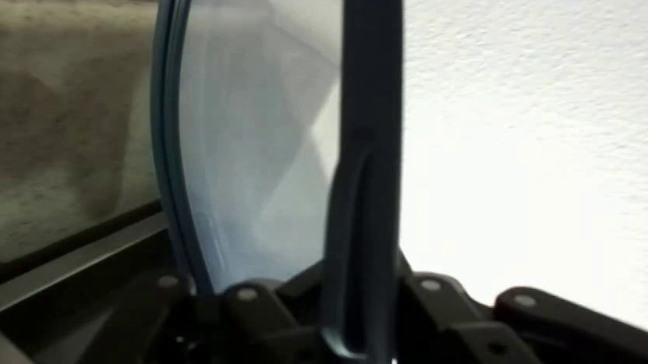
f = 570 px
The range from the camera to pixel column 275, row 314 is 11.5cm.
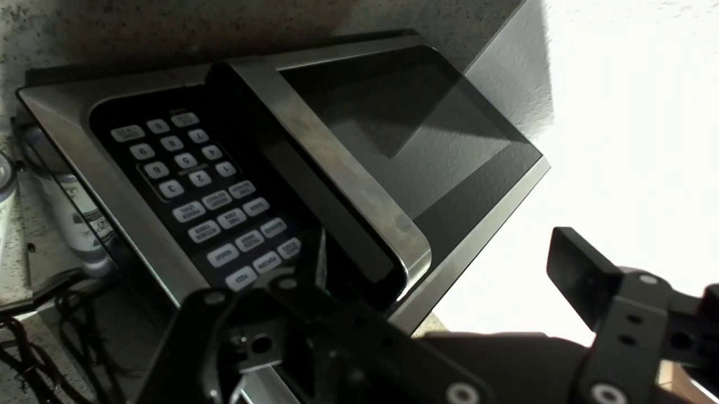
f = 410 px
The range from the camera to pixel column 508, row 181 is 43.0cm.
